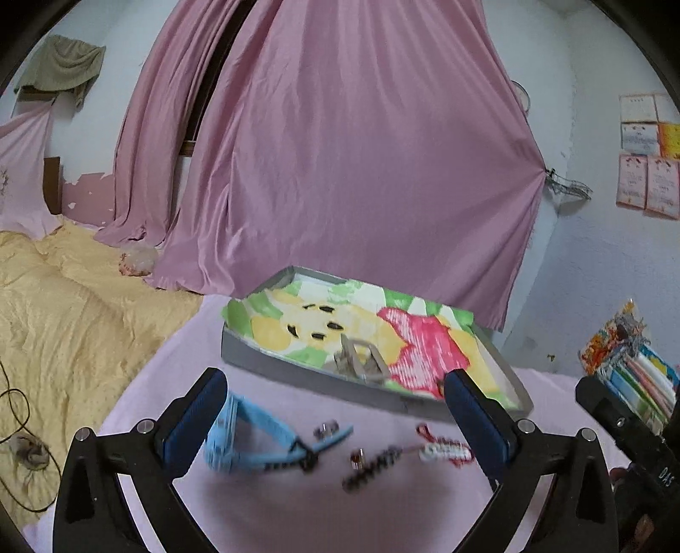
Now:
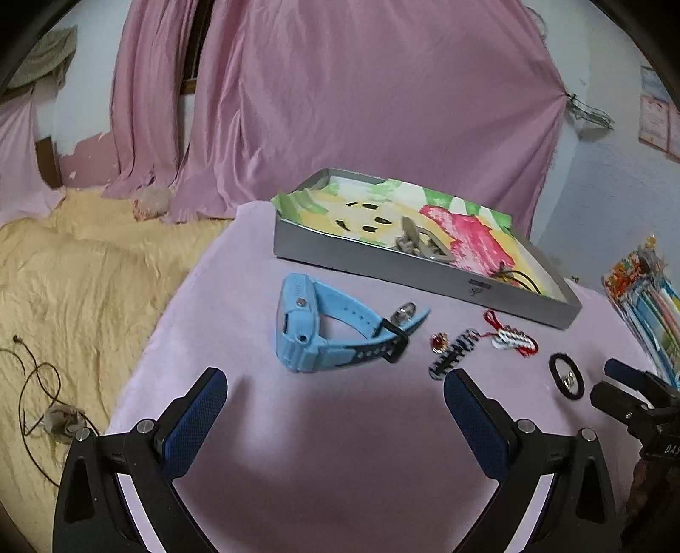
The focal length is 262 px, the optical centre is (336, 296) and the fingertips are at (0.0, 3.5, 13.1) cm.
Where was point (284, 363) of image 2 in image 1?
[208, 462]
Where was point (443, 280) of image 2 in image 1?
[374, 398]
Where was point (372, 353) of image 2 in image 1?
[284, 466]
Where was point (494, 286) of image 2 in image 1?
[427, 402]
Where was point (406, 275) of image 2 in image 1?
[337, 392]
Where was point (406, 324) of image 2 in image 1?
[324, 442]
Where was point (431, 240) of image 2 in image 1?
[371, 354]
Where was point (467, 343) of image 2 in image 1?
[387, 460]
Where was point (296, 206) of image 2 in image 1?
[249, 312]
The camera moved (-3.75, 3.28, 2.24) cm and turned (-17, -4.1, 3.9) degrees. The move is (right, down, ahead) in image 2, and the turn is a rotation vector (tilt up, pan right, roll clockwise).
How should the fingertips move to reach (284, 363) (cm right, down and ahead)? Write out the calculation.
Match in image 1: (208, 462)
Lens distortion: too large to triangulate
Depth ≈ 13.7 cm
Right of the camera = (x - centre x) · depth / focal length = (284 - 336) · 13.7 / 262 = -2.7 cm
Down from the camera = (y - centre y) · depth / focal length = (363 - 296) · 13.7 / 262 = 3.5 cm
Offset = (right, down, depth) - fingertips = (-2.7, 3.5, 13.7) - (0.0, 3.5, 13.1) = (-2.7, 0.0, 0.6) cm
Would the fingertips close on that exact spot? maybe
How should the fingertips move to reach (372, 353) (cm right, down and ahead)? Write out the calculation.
Match in image 1: (284, 466)
Lens distortion: too large to triangulate
Depth ≈ 14.6 cm
Right of the camera = (x - centre x) · depth / focal length = (372 - 336) · 14.6 / 262 = 2.0 cm
Down from the camera = (y - centre y) · depth / focal length = (353 - 296) · 14.6 / 262 = 3.2 cm
Offset = (right, down, depth) - fingertips = (2.0, 3.2, 14.6) - (0.0, 3.5, 13.1) = (2.0, -0.3, 1.5) cm
Would the fingertips close on that exact spot? no
